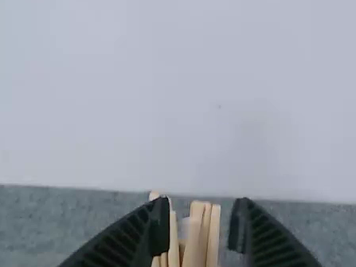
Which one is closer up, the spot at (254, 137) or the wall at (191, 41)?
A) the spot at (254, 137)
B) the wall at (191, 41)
B)

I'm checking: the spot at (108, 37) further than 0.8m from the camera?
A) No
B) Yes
A)

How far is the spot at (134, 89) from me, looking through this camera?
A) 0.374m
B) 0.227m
A)

